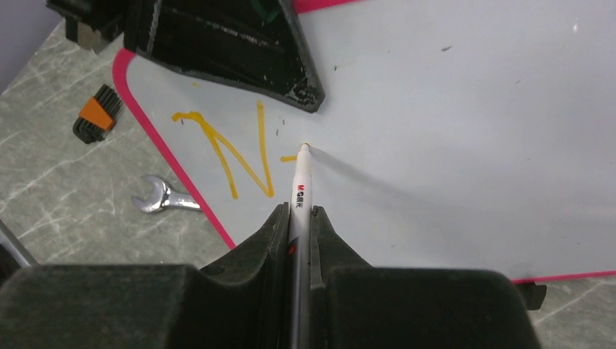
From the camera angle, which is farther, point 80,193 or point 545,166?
point 80,193

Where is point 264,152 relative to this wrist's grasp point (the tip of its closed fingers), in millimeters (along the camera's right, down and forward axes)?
(-24, -31, 38)

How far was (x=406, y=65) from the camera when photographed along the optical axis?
152 mm

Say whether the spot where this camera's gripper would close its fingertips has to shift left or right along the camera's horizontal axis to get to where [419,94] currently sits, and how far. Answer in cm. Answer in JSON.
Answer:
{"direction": "right", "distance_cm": 6.1}

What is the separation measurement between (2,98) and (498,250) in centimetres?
65.3

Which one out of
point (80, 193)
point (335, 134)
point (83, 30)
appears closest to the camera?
point (83, 30)

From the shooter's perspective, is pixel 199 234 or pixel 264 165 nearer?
pixel 264 165

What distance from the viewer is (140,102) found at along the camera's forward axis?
16.4 cm

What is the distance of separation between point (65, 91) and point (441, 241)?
0.509 m

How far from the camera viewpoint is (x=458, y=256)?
0.887 ft

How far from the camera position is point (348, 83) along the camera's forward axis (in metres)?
0.159

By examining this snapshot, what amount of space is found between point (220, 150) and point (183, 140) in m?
0.021

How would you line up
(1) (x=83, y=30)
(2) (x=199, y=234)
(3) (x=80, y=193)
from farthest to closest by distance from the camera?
(3) (x=80, y=193) > (2) (x=199, y=234) > (1) (x=83, y=30)

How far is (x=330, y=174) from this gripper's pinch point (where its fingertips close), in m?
0.060

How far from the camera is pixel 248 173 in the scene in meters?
0.199

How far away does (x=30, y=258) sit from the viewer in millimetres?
411

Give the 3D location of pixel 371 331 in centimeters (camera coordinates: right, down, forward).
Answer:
(0.6, 1.5, 3.0)

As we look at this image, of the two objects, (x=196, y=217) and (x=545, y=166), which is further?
(x=196, y=217)

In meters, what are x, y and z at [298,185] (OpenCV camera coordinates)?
(-0.007, 0.006, 0.148)

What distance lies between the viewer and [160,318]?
0.031 meters

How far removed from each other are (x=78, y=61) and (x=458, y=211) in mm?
515

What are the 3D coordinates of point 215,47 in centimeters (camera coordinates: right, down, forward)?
(-4.1, -5.2, 13.1)

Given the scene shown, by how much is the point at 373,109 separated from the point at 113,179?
0.375 metres

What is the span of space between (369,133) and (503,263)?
19.4 cm

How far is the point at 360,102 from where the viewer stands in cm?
16.7

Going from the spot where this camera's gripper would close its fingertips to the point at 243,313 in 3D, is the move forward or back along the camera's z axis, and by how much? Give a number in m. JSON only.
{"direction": "back", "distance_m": 0.099}

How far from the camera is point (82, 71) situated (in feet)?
1.415
